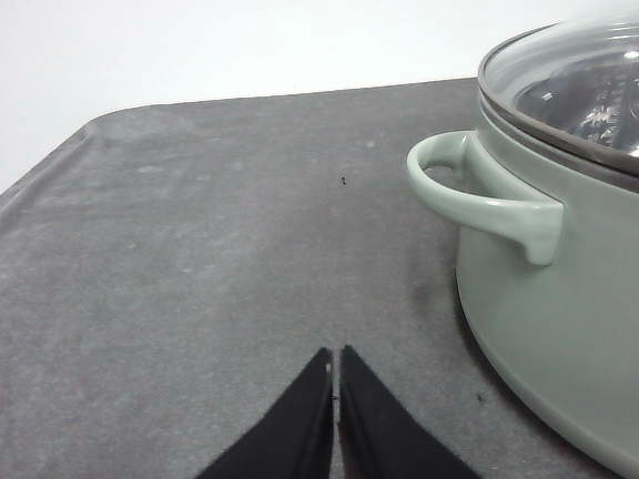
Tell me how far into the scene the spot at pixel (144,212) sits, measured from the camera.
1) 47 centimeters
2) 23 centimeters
1
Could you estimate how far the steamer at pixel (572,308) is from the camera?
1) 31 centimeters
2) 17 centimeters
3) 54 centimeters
2
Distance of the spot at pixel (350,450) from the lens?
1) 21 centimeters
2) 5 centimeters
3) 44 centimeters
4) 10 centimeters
4
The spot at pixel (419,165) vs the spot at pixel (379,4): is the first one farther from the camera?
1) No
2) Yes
1
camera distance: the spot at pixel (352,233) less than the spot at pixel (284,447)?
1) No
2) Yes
1
